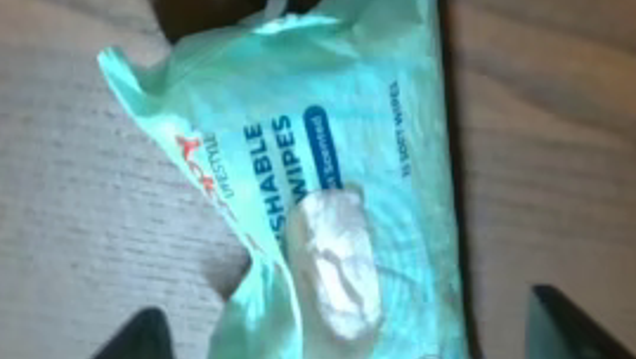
The picture puts point (592, 310) at a depth of 0.21m.
The camera is separated from point (256, 43) by 0.16m.
Point (497, 331) sits 0.22m from the camera.
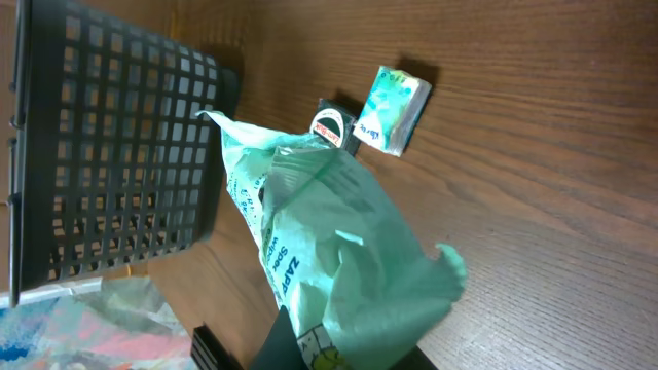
The picture puts point (168, 207) at a depth of 0.54m.
The camera is separated from point (500, 247) by 0.27m.
Point (229, 16) sits 0.60m from the camera.
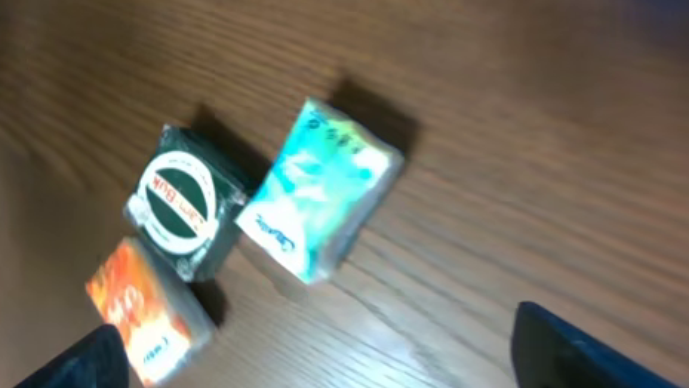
The picture puts point (187, 150) at a depth of 0.25m.
The camera is separated from point (547, 187) by 0.21m.
Point (228, 302) sits 0.28m from the camera.
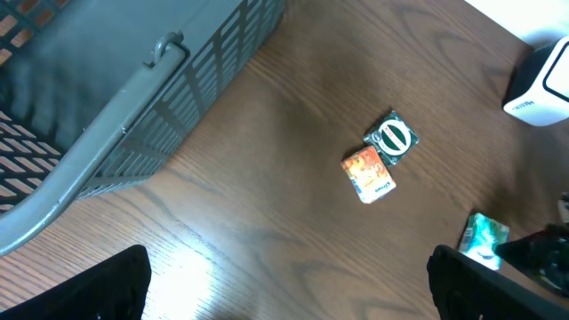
The picture puts point (43, 49) at a depth of 0.41m.
The camera is separated from point (151, 158) by 0.33m.
Point (402, 164) sits 0.47m from the camera.
